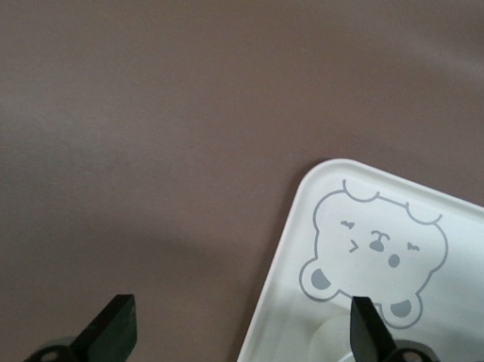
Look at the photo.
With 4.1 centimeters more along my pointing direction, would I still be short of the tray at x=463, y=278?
yes
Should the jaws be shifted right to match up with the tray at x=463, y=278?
yes
